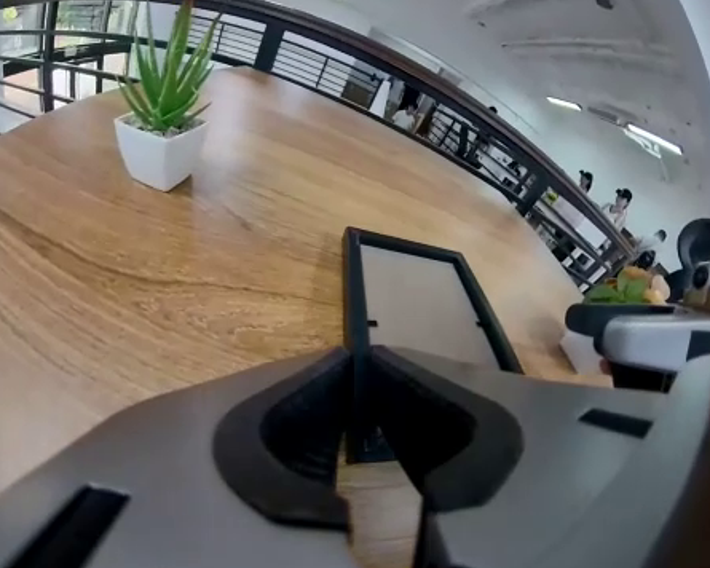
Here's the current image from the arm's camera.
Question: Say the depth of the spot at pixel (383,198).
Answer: Around 0.284 meters

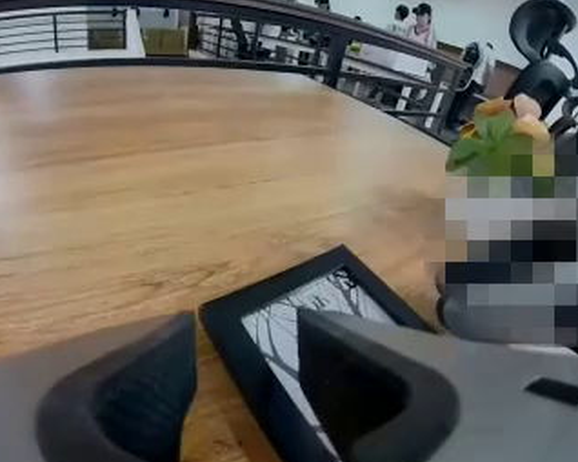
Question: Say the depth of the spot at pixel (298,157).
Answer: Around 0.323 meters

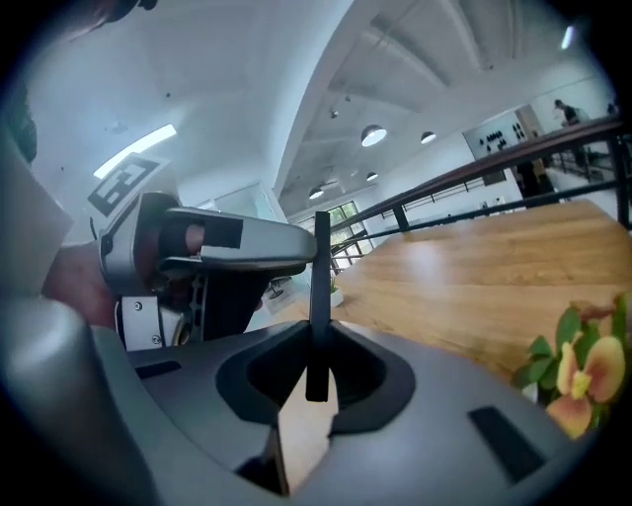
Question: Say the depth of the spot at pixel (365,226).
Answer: Around 6.464 meters

